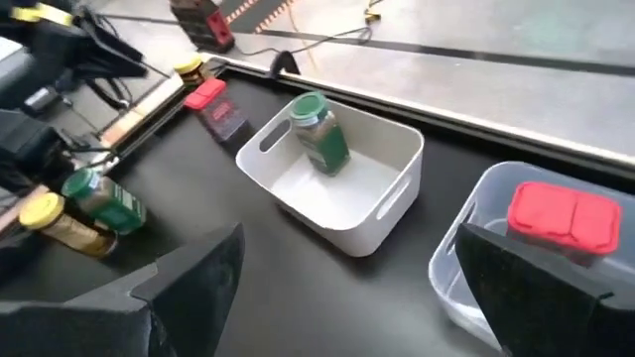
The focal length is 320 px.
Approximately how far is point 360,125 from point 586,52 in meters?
1.944

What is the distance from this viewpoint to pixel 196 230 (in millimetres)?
460

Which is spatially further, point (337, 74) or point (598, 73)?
point (337, 74)

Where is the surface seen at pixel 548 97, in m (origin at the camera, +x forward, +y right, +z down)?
(1.564, 1.102, -0.411)

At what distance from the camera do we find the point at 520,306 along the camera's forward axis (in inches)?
3.00

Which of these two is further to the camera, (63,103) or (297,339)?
(63,103)

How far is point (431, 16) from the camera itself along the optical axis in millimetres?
2379

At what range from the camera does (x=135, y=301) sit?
0.058m

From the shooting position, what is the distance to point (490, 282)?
0.286ft

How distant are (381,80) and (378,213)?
6.196 feet

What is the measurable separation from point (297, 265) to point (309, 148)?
0.474ft

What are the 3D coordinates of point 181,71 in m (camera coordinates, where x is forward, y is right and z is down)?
(0.561, -0.249, -0.192)

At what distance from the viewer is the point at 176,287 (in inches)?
2.65

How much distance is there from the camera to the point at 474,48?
197.8cm

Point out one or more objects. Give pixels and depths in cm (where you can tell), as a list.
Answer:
- red box (566, 218): 23.5 cm
- green-lidded jar (317, 134): 37.6 cm
- clear bin (451, 278)
- white bin (398, 198): 33.3 cm

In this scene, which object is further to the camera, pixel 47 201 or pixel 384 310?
pixel 47 201

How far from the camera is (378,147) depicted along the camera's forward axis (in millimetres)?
403

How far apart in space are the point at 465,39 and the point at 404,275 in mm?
2178
